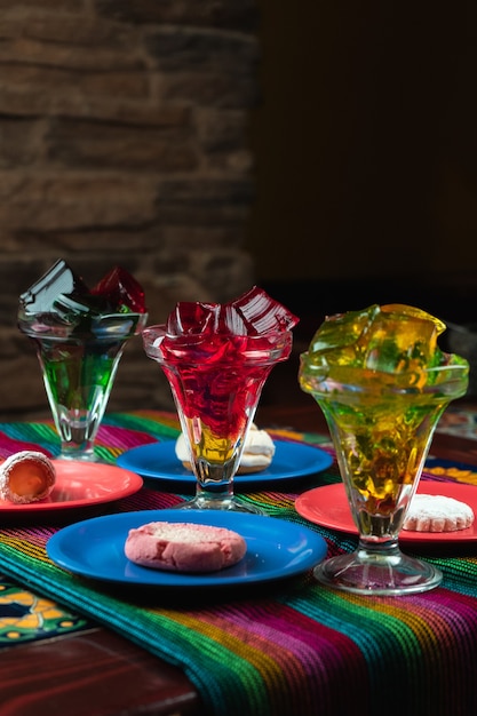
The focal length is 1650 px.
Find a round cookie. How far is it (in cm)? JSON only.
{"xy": [184, 547], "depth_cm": 97.3}
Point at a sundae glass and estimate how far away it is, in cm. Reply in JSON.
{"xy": [381, 432], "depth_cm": 97.9}
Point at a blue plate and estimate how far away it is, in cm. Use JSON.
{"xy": [255, 565], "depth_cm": 101.0}
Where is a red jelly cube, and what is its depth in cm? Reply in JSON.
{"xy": [121, 292], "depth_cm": 133.2}
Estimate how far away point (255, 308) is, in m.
1.164
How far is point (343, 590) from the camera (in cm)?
98.6
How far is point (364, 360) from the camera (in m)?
0.970
